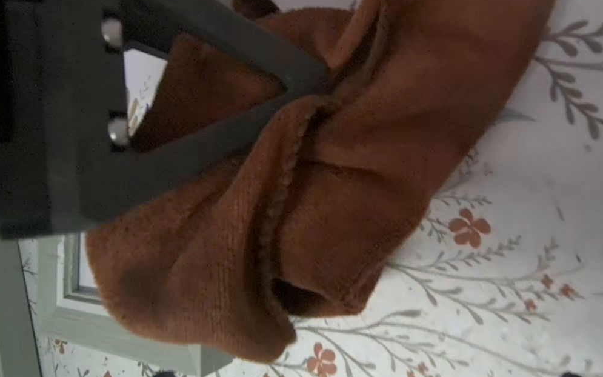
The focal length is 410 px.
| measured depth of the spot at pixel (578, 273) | 13 centimetres |
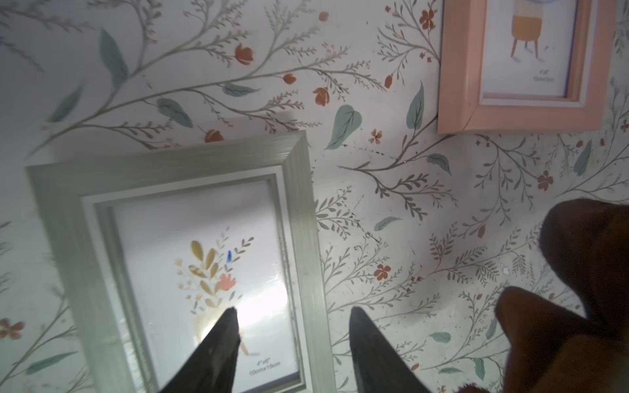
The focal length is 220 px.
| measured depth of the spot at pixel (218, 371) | 7 centimetres |
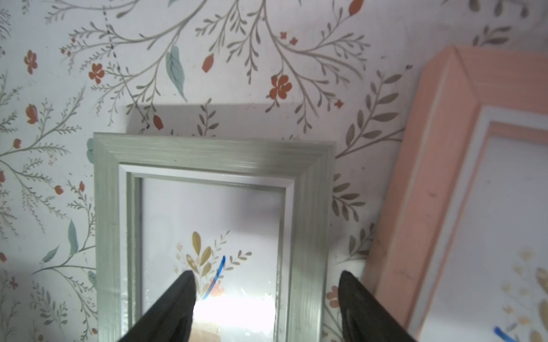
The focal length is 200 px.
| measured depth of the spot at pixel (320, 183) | 11 centimetres |
